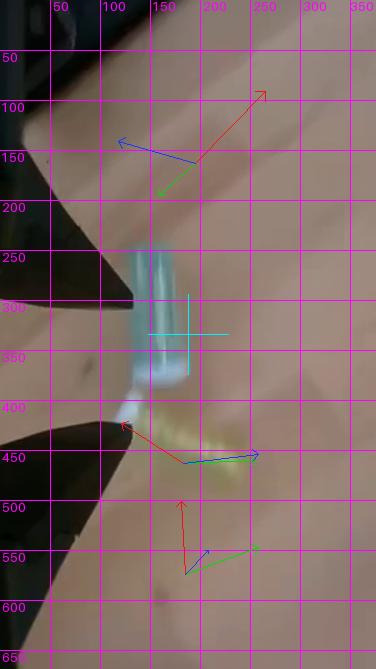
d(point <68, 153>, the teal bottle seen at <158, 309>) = 10.1 centimetres
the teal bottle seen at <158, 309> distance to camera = 19.6 centimetres
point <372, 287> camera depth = 20.6 centimetres
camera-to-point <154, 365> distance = 19.3 centimetres
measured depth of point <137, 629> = 22.0 centimetres
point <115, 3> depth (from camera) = 21.6 centimetres
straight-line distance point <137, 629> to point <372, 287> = 20.9 centimetres
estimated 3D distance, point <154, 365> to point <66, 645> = 16.0 centimetres
